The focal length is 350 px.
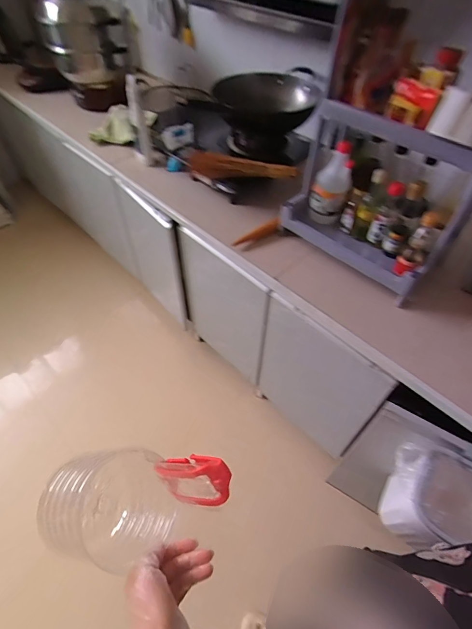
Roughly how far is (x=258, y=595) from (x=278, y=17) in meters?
1.848

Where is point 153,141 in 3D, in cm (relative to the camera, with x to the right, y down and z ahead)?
(-28.5, -60.0, 121.1)

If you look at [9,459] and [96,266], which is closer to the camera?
[9,459]

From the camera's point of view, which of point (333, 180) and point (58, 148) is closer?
point (333, 180)

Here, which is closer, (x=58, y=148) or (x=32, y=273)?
(x=58, y=148)

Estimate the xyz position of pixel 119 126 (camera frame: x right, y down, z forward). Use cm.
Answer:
(-42.7, -69.2, 128.9)

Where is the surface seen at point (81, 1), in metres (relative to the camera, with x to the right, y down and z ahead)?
(-0.567, -1.148, 1.283)

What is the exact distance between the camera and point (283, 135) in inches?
44.43

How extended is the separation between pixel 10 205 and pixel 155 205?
157.4cm

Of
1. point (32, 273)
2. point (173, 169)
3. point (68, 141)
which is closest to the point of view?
point (173, 169)

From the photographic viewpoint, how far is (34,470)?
5.399 ft

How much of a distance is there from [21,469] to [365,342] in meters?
1.662

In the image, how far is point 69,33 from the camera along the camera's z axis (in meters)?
1.320

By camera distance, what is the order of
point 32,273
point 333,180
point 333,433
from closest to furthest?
1. point 333,180
2. point 333,433
3. point 32,273

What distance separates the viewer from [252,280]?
0.993m

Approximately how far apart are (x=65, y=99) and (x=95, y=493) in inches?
66.24

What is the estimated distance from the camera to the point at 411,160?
0.793 m

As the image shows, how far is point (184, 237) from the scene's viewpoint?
1151mm

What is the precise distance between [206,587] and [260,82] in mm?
1665

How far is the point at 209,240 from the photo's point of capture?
1.017 m

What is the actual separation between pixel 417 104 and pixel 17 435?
1965 mm

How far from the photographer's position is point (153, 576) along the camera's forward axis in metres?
0.320

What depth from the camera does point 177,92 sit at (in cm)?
153.4
